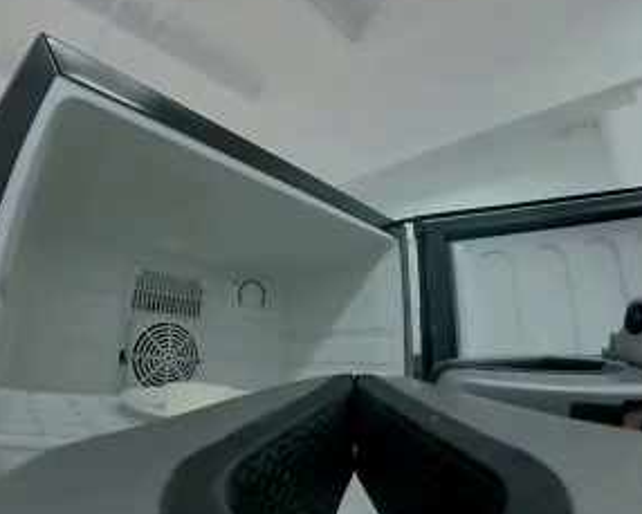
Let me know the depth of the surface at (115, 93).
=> I'd estimate 7.3 inches.
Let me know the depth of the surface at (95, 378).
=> I'd estimate 13.5 inches.
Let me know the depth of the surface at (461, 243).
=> I'd estimate 16.3 inches.
